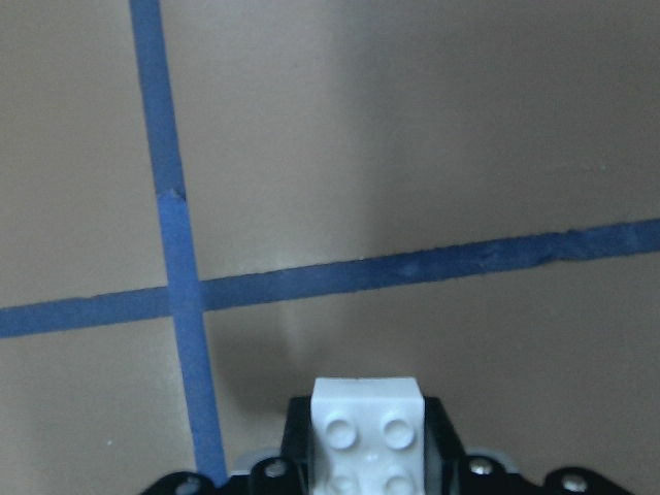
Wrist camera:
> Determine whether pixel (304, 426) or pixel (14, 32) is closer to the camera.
Pixel (304, 426) is closest.
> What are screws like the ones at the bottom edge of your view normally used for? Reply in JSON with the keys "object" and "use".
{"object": "screw", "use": "fastening parts together"}
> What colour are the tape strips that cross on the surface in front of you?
The tape strips are blue.
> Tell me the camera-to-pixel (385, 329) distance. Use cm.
Pixel (385, 329) sits about 16.3 cm away.
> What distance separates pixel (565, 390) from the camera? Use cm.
Roughly 16.0 cm from the viewpoint.
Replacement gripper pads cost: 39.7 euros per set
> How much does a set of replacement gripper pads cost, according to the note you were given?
A set of replacement gripper pads costs 39.7 euros.
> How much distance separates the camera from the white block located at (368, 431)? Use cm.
Depth: 14.4 cm.
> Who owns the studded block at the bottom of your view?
I can't tell who owns the block from this photo.
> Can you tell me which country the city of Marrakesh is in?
Morocco
